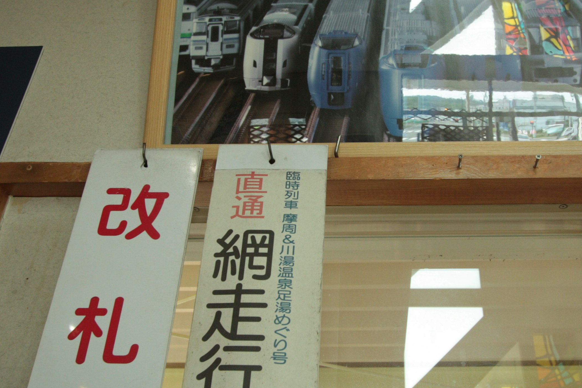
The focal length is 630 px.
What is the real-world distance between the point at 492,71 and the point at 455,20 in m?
0.18

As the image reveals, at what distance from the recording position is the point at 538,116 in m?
1.38

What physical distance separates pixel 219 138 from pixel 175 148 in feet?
0.35

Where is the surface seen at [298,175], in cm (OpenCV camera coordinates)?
(2, -4, 131)

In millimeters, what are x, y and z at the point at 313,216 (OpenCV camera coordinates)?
(46, 45, 1257)

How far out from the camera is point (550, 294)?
1.41 meters

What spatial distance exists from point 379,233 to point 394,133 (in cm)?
23

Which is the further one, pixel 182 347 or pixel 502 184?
pixel 182 347

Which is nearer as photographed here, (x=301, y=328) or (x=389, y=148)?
(x=301, y=328)

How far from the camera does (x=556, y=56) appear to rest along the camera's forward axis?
1446mm

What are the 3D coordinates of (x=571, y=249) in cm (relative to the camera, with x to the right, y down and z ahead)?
(65, 13, 141)

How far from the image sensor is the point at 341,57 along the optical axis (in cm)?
152

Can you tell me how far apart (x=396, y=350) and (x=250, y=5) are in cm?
94

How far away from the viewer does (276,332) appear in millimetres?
1132

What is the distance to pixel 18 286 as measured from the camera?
4.46 feet

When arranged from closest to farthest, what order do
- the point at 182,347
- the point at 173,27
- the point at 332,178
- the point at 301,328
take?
the point at 301,328 < the point at 332,178 < the point at 173,27 < the point at 182,347

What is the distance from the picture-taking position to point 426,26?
5.05 ft

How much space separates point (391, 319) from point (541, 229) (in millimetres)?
410

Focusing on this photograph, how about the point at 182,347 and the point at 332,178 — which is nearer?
the point at 332,178

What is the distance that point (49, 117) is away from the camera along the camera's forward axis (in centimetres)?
159

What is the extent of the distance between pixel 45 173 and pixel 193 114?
347 millimetres

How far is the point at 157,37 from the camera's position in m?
1.60

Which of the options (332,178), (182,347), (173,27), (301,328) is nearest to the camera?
(301,328)
